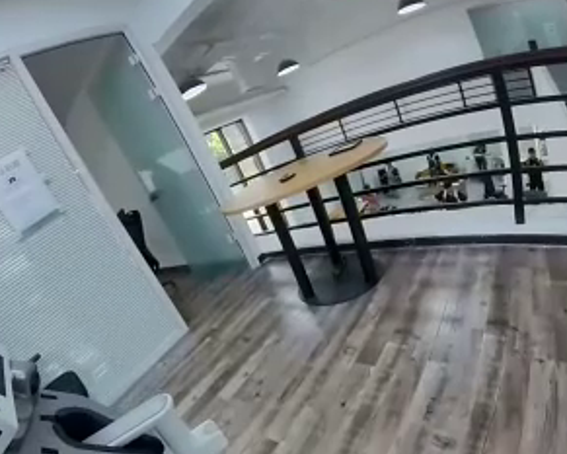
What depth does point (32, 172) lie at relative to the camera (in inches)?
58.01

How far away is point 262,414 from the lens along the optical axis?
1.109 metres

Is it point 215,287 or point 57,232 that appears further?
point 215,287

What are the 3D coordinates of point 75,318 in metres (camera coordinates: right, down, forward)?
(-1.290, 0.506, 1.478)

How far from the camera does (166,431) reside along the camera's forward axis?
172 mm

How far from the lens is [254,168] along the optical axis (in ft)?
24.920

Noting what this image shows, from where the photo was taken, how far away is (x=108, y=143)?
282.8cm

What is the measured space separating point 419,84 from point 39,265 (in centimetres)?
243.3

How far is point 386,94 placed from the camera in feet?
5.992

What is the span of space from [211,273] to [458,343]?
96.18 inches

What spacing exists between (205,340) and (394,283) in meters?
1.272

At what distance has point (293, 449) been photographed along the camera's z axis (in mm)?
902

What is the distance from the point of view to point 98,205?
5.774 ft

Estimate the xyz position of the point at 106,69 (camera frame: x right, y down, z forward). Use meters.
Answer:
(-1.479, -1.530, 2.378)

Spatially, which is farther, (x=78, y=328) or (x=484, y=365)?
(x=78, y=328)

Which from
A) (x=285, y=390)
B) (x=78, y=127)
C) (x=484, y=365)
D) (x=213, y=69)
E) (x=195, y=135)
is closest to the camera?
(x=484, y=365)

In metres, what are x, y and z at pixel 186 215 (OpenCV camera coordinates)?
(-0.935, -0.142, 2.833)

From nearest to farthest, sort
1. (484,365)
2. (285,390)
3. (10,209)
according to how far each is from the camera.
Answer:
1. (484,365)
2. (285,390)
3. (10,209)

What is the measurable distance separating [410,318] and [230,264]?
1.848 metres

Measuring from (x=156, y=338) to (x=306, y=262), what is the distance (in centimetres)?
129.8

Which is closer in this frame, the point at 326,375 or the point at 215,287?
the point at 326,375

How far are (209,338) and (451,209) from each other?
1911mm

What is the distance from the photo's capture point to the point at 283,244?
1.781m
